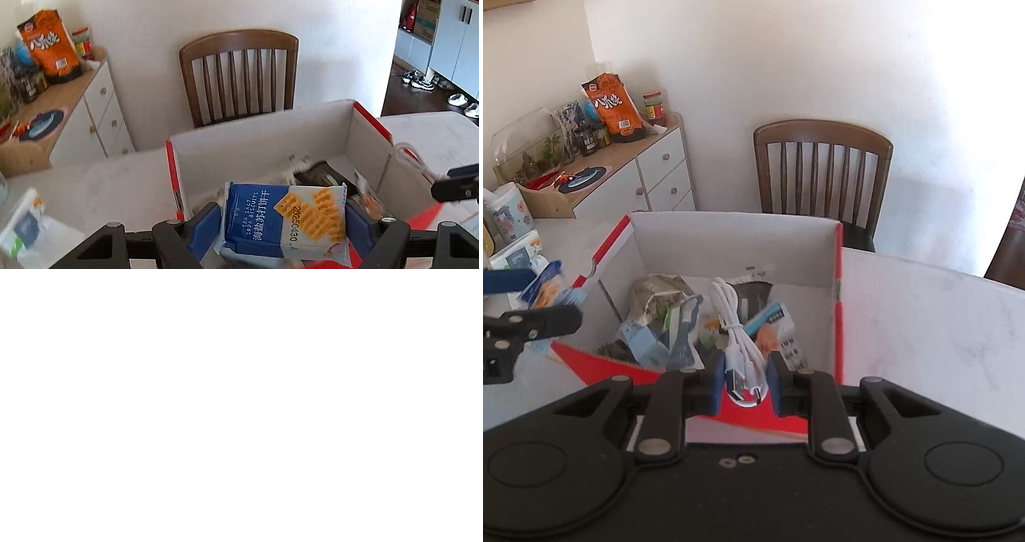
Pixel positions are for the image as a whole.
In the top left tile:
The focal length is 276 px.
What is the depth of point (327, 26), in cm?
107.7
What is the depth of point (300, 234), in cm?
13.2
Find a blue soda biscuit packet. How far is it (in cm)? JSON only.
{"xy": [284, 221], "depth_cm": 13.8}
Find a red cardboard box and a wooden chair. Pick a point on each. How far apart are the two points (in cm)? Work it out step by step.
Red cardboard box: at (263, 132), depth ≈ 37.5 cm
Wooden chair: at (240, 77), depth ≈ 108.4 cm
Offset in the image plane ≈ 28.2 cm
Depth offset = 108.4 - 37.5 = 70.9 cm
Straight-line distance = sqrt(offset in the image plane^2 + depth offset^2) = sqrt(28.2^2 + 70.9^2) = 76.3 cm
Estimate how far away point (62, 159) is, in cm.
47.1
